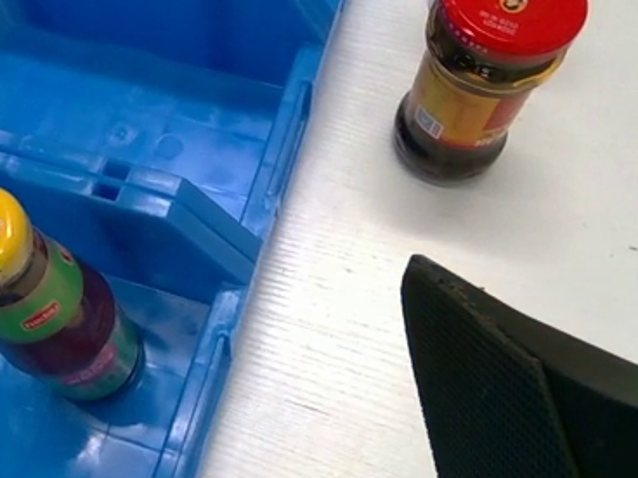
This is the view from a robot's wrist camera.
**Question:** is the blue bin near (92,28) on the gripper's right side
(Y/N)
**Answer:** N.

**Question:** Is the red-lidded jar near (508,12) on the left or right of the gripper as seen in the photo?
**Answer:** To bring the tool in line with the red-lidded jar near (508,12), nudge it right.

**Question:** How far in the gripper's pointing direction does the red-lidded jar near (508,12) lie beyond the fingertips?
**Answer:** The fingertips would come level with the red-lidded jar near (508,12) after a forward move of 0.172 meters.

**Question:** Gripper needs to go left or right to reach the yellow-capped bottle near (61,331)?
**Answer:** The yellow-capped bottle near (61,331) is positioned to the gripper's left.

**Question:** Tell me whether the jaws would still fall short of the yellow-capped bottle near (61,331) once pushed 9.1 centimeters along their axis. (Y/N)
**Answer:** N.

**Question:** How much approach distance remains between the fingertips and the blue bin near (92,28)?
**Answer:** The blue bin near (92,28) lies ahead of the gripper tips, along the gripper axis, by 0.293 meters.

